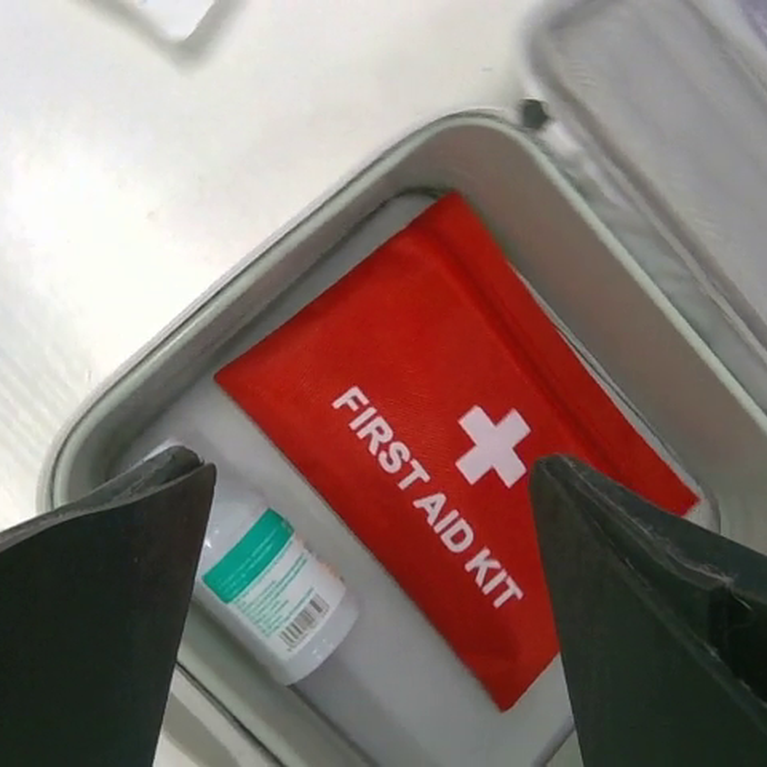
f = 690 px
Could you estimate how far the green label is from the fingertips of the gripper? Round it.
12 centimetres
